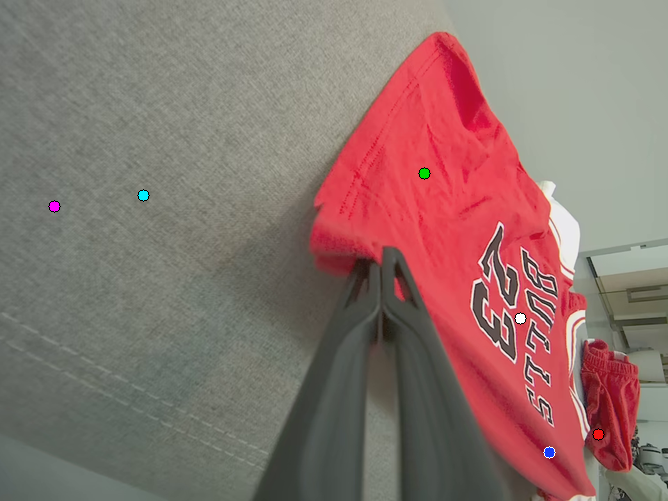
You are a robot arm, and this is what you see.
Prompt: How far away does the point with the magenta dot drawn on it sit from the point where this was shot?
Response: Approximately 10.8 cm.

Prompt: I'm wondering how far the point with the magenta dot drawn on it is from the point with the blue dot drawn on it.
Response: Approximately 31.5 cm.

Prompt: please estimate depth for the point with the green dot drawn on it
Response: Close to 21.5 cm.

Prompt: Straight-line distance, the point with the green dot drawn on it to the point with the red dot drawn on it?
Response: 44.4 cm or so.

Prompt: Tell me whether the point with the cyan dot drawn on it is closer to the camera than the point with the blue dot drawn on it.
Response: yep

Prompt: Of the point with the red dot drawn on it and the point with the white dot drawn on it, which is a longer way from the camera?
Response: That would be the point with the red dot drawn on it.

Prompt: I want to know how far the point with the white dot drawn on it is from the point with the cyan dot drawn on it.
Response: ~29.0 cm

